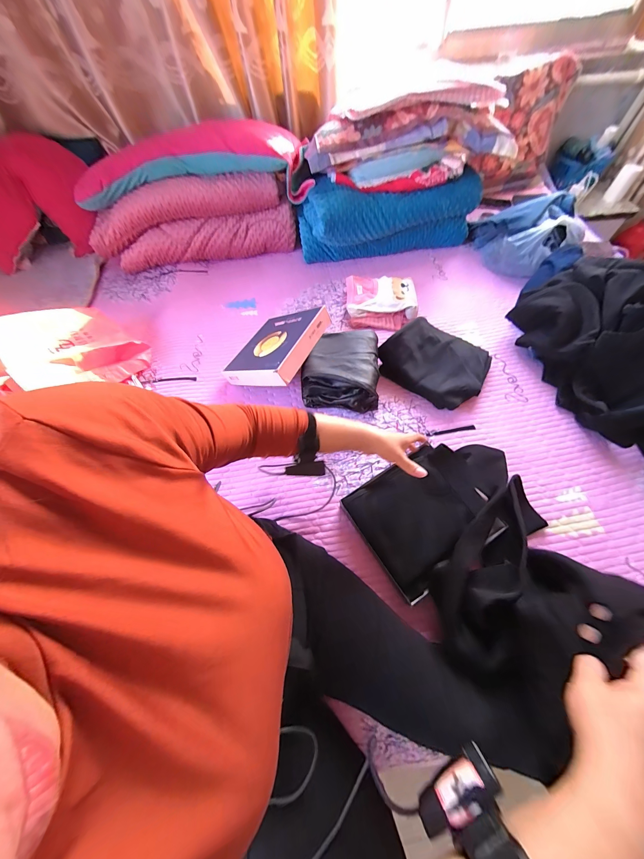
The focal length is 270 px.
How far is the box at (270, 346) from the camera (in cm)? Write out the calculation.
Endpoints: (321, 306), (249, 386)
Real size ≈ 30.8 cm
Apparent size = sqrt((321 - 249)^2 + (386 - 306)^2) = 108 px
Distance = focal length * real size / apparent size = 270 * 30.8 / 108 = 77.0 cm
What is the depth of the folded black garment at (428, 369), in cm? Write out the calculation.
Endpoints: (385, 340), (480, 391)
Real size ≈ 30.4 cm
Apparent size = sqrt((480 - 385)^2 + (391 - 340)^2) = 108 px
Distance = focal length * real size / apparent size = 270 * 30.4 / 108 = 76.0 cm
